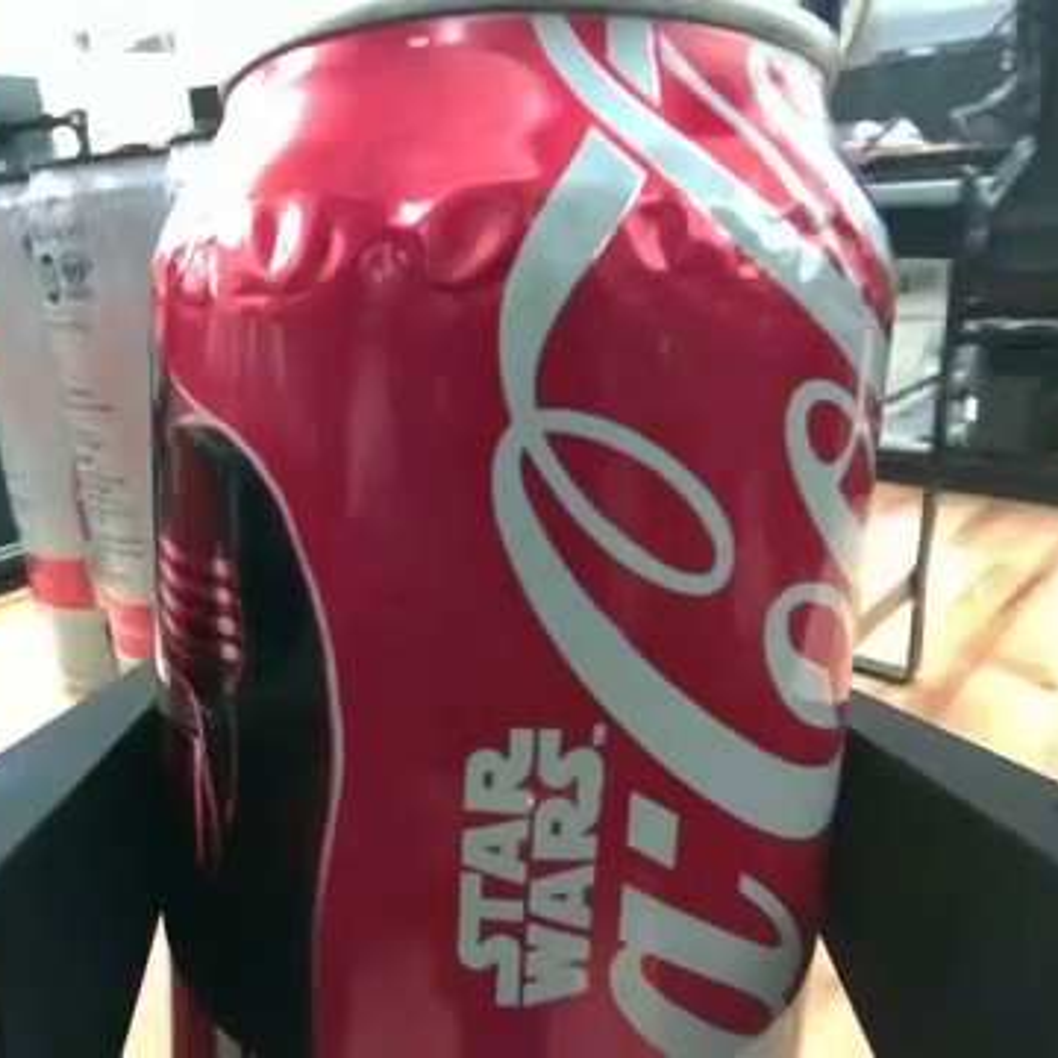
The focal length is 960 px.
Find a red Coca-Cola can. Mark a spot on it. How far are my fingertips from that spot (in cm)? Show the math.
Where the fingertips would meet: pixel (478, 704), depth ≈ 11.0 cm
Red Coca-Cola can: pixel (521, 310), depth ≈ 6.8 cm
Forward = object depth − fingertip depth = 6.8 − 11.0 = -4.2 cm
Right of the fingertips ≈ -0.1 cm
Down from the fingertips ≈ -3.5 cm
Straight-line distance = √(forward² + right² + down²) = √((-4.2)² + (-0.1)² + (-3.5)²) = 5.5 cm
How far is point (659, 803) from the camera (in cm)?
7.8
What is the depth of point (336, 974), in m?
0.078
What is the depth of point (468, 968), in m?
0.078
